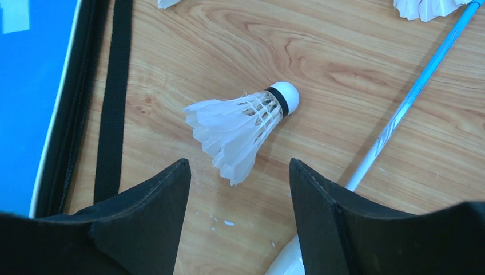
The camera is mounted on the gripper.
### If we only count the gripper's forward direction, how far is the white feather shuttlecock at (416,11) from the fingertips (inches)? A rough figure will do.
Looks like 5 in.

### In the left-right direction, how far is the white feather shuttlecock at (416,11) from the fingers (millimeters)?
152 mm to the right.

